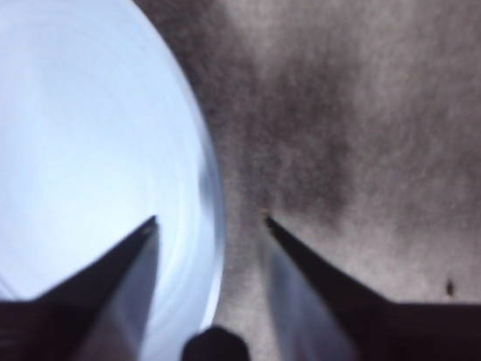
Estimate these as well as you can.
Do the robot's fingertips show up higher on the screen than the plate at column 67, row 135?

No.

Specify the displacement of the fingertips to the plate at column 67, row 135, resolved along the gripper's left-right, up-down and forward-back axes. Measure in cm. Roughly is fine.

6 centimeters left / 2 centimeters up / 6 centimeters forward.

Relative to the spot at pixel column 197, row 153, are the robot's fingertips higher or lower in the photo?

Lower.

